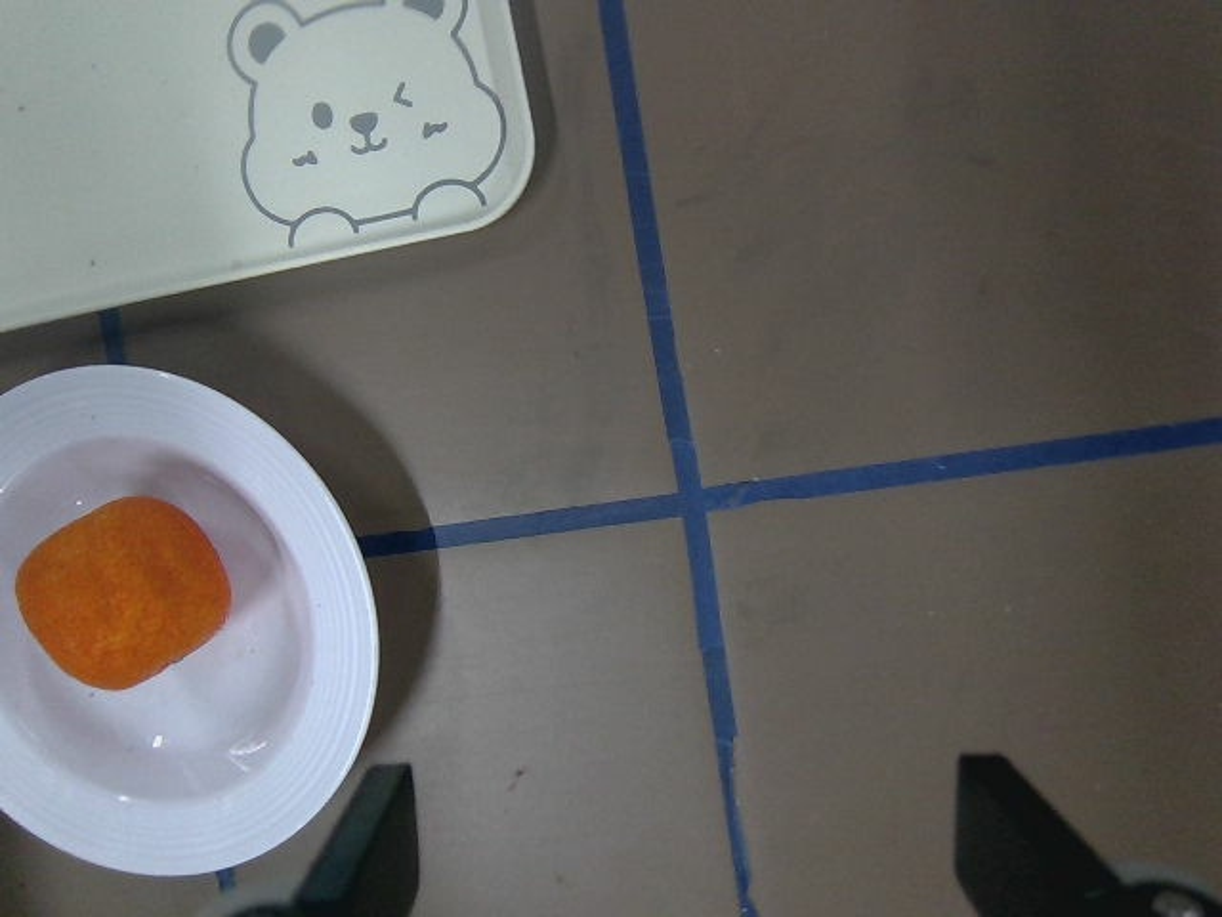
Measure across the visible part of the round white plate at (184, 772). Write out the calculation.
Physical span ≈ 22.0 cm
Edges: (189, 383), (189, 874)
Span in pixels = 874 - 383 = 491 px
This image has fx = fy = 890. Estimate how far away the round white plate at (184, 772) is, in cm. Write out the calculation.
Distance from the camera = focal length · physical span / span in pixels = 890 · 22.0 / 491 = 39.9 cm
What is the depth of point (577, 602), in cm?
38.2
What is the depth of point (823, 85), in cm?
34.0
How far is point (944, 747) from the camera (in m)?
0.366
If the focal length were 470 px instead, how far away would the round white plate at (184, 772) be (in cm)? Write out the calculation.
Distance from the camera = focal length · physical span / span in pixels = 470 · 22.0 / 491 = 21.1 cm
